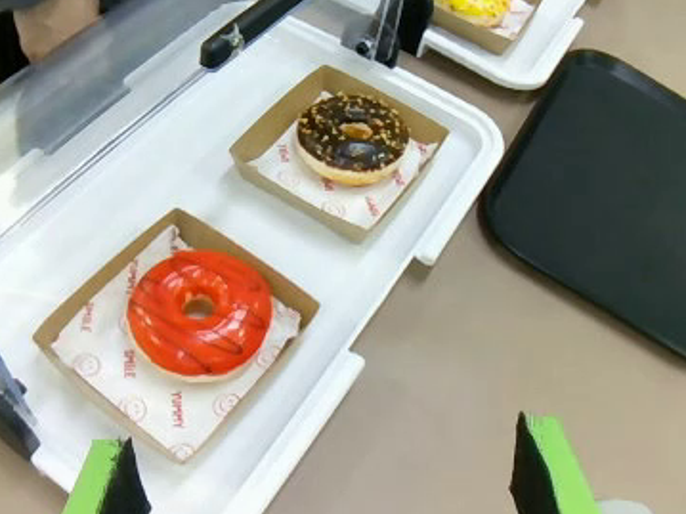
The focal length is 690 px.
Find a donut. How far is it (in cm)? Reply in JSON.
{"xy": [201, 302], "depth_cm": 45.1}
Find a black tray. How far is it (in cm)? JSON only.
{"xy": [621, 192], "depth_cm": 60.7}
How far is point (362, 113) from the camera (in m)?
0.578
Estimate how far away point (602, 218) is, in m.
0.582
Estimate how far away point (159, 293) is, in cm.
43.9
